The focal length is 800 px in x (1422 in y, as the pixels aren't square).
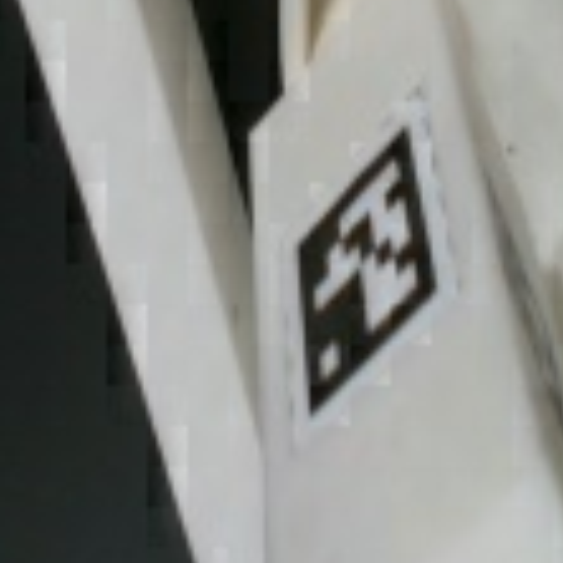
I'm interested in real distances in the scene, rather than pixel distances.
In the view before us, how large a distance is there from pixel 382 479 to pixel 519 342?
0.02 m

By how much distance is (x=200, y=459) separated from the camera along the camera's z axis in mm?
172

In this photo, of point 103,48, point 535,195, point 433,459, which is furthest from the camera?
point 535,195

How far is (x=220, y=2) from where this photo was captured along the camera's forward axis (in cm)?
17.6

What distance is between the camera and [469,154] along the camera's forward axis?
0.344 ft

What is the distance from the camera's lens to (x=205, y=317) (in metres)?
0.16

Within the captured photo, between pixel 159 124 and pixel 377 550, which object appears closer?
pixel 377 550

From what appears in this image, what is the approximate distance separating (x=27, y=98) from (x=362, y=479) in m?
0.12

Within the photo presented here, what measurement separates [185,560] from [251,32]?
8.6cm

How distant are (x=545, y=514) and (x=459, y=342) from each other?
16 millimetres

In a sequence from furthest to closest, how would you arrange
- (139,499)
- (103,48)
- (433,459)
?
(139,499)
(103,48)
(433,459)

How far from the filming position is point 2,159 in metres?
0.19

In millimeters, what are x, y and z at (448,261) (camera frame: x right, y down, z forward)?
(21, -1, 100)

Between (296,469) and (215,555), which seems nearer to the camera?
(296,469)

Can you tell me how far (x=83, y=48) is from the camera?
15.0 centimetres

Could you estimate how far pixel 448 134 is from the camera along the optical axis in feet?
0.36

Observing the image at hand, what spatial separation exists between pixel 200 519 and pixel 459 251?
91 mm

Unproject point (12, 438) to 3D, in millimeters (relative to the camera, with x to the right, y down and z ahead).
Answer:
(-70, 23, 213)

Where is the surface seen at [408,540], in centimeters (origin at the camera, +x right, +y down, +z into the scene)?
(1.4, 1.6, 8.9)

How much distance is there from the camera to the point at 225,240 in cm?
17.0

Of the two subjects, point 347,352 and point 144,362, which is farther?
point 144,362

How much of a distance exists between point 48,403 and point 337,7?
0.10 m

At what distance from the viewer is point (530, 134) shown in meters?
0.17
